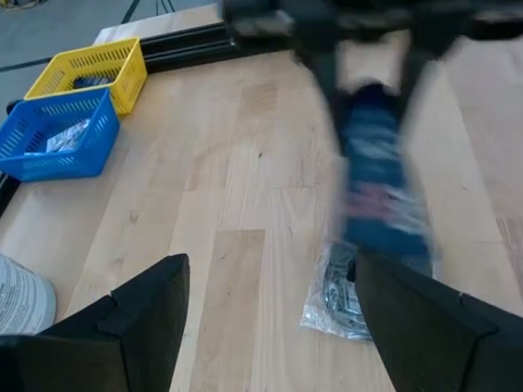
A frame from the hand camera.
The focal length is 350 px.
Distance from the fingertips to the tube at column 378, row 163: 99 mm.
